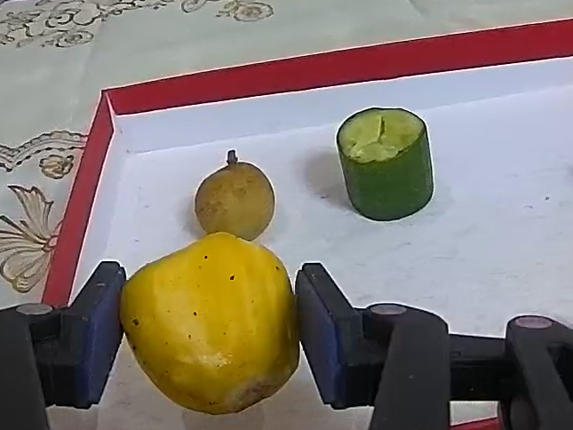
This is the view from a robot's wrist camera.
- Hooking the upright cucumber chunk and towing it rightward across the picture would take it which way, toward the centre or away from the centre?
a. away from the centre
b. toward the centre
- a
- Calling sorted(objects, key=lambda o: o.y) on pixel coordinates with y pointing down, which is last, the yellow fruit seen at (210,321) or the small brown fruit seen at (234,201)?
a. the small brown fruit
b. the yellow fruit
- b
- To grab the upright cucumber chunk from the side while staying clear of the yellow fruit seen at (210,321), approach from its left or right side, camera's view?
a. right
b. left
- a
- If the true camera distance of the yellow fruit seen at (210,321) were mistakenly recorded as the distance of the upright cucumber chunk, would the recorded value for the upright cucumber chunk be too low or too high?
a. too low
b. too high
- a
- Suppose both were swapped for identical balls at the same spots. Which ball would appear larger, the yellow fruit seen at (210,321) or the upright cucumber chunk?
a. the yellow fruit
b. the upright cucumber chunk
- a
